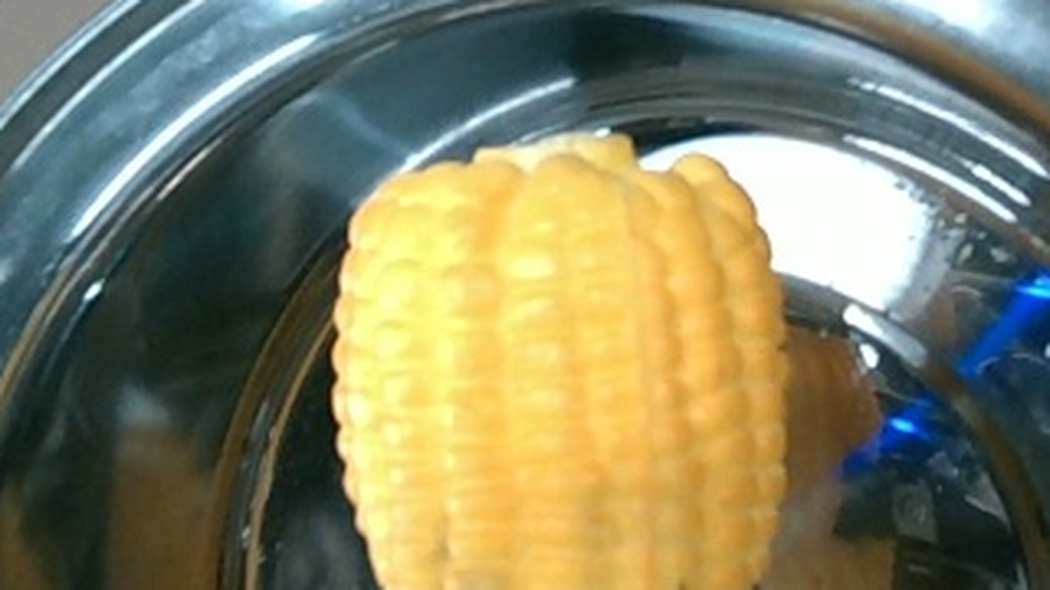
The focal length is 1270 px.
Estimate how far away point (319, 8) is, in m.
0.175
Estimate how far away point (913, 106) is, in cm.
18.7
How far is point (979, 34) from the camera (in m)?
0.155
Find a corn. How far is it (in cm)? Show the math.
Pixel: (556, 316)
Endpoints: (369, 547), (769, 547)
Apparent size = 769 - 369 = 400 px
Actual size ≈ 4.1 cm
Depth = focal length · actual size / apparent size = 1270 · 4.1 / 400 = 13.0 cm
